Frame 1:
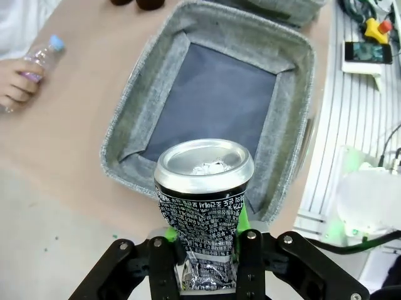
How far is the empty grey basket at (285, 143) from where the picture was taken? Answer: 32.1 cm.
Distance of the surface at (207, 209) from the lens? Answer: 10.3 cm.
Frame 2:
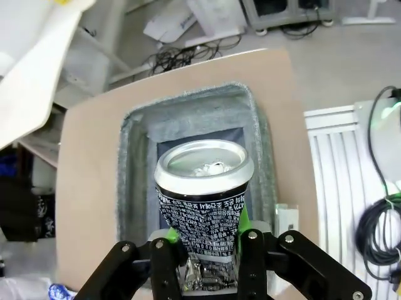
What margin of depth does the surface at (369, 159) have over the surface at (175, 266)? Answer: 29.8 cm.
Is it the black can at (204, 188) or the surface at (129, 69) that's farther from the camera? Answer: The surface at (129, 69).
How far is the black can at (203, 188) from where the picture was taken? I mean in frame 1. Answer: 9.8 cm.
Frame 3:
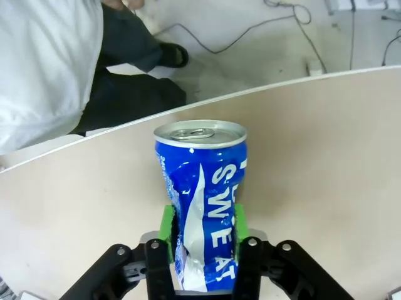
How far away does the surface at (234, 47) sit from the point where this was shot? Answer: 99.4 cm.
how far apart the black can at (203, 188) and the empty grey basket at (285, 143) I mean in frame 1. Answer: 25.7 cm.
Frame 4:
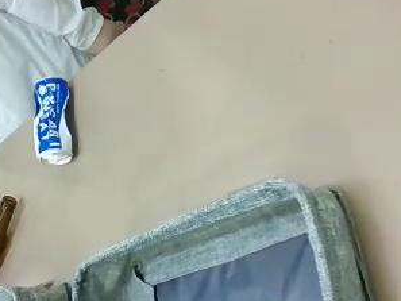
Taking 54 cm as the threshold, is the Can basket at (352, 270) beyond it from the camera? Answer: No.
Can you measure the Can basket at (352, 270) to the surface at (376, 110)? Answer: 13.6 cm.
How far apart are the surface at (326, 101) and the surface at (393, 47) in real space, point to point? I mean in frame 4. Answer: 7.9 cm.
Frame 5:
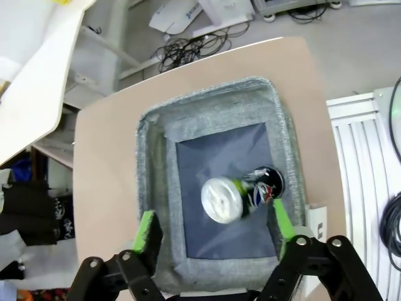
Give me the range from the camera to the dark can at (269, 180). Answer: 27.1 cm.
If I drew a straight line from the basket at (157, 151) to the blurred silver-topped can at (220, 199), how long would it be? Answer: 19.3 cm.
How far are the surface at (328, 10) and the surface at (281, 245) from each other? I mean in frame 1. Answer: 53.1 cm.
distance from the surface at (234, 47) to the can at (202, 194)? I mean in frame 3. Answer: 104.3 cm.
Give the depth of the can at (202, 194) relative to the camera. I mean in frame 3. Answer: 11.2 cm.
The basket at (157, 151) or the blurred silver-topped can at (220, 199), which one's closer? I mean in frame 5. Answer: The blurred silver-topped can.
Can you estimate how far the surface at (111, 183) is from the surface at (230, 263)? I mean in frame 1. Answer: 26.3 cm.
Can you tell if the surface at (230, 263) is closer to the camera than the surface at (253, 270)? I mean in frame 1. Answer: No.
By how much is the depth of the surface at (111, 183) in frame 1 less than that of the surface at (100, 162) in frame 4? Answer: 31.5 cm.
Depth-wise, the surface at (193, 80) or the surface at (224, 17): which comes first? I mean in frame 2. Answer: The surface at (193, 80).
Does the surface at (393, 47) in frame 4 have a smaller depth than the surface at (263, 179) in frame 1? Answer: No.
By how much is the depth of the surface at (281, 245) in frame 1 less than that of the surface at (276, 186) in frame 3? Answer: 6.4 cm.
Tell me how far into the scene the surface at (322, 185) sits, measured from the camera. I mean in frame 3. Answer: 15.4 cm.
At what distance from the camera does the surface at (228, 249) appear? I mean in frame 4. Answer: 46.0 cm.
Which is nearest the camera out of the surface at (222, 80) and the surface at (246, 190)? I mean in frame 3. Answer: The surface at (246, 190).
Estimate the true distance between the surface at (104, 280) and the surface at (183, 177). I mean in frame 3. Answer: 6.1 cm.
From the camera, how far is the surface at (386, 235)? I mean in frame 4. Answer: 36.8 cm.
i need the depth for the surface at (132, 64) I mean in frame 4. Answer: 63.1 cm.
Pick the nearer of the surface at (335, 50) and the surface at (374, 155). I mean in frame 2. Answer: The surface at (374, 155).
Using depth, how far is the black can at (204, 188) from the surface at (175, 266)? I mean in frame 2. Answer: 3.8 cm.
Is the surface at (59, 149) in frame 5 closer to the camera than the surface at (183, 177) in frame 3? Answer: No.
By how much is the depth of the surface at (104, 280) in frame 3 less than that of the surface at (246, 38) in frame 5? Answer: 124.8 cm.
